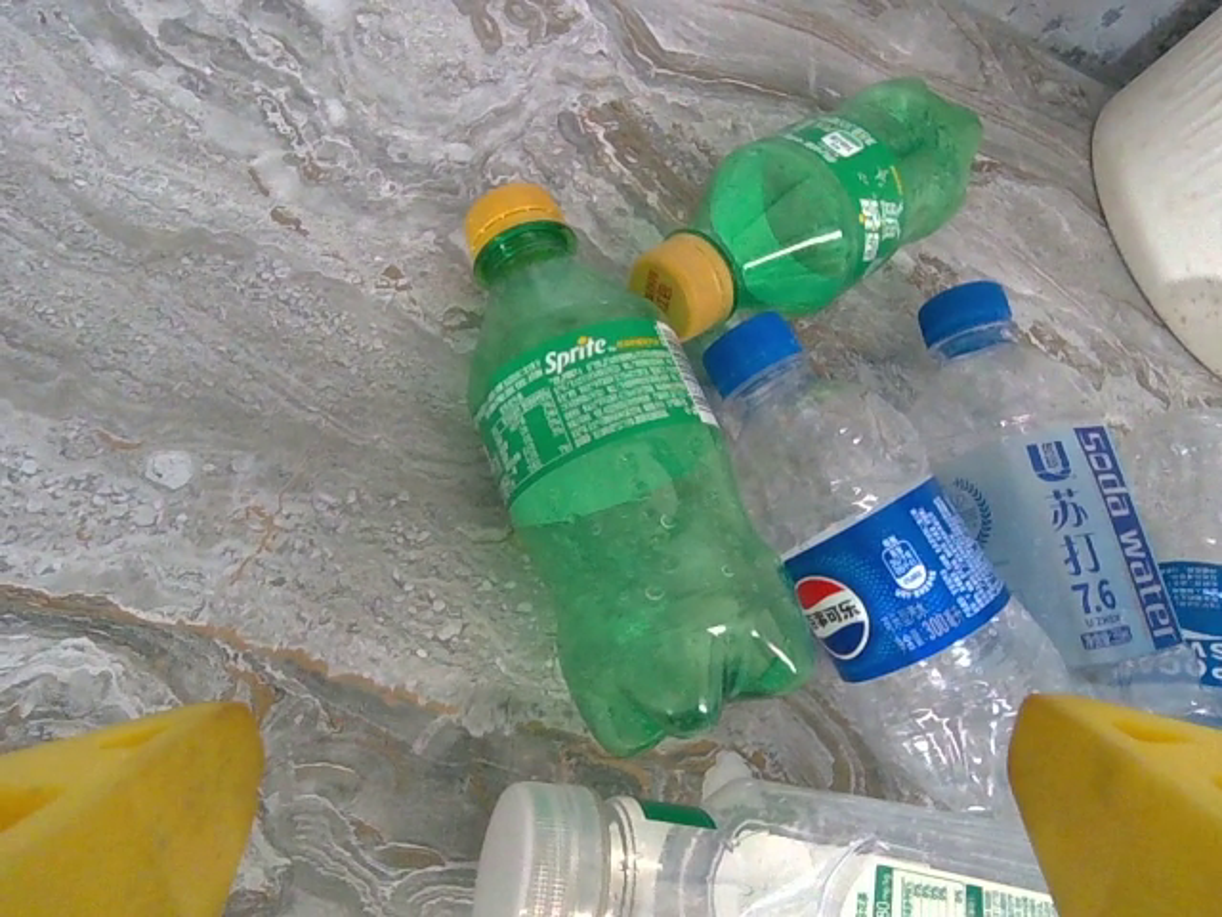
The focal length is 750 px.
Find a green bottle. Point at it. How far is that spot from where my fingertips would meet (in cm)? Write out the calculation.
Where the fingertips would meet: pixel (630, 741), depth ≈ 9.3 cm
Green bottle: pixel (611, 516), depth ≈ 17.5 cm
Ahead = object depth − fingertip depth = 17.5 − 9.3 = 8.2 cm
Right of the fingertips ≈ -0.3 cm
Down from the fingertips ≈ -2.2 cm
Straight-line distance = √(ahead² + right² + down²) = √(8.2² + (-0.3)² + (-2.2)²) = 8.5 cm
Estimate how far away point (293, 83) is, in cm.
23.7
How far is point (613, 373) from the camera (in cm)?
18.2
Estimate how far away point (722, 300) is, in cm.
22.7
